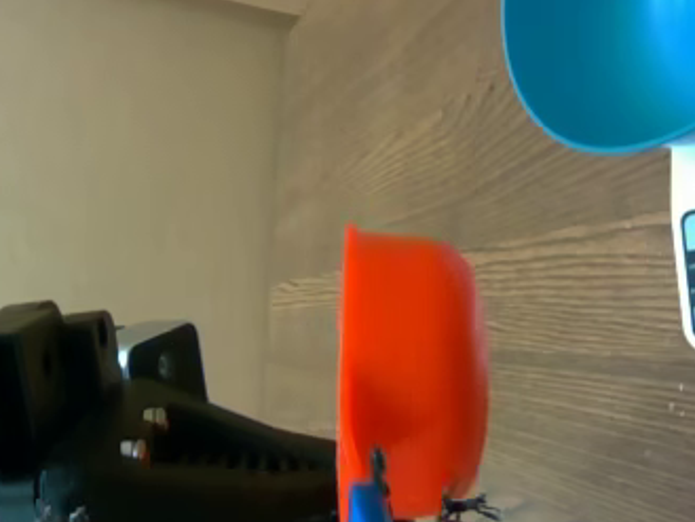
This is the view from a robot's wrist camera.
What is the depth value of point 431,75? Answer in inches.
The range from the camera to point 431,75 is 23.4 in.
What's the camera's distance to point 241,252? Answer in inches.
The distance from the camera to point 241,252 is 38.1 in.
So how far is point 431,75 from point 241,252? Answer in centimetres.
Measured point to point, point 431,75 and point 241,252 are 45.6 cm apart.
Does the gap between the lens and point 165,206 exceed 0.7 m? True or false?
true
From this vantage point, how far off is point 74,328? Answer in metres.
Looking through the camera, point 74,328 is about 0.166 m away.
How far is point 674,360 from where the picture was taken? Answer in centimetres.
The camera is separated from point 674,360 by 34.2 cm.
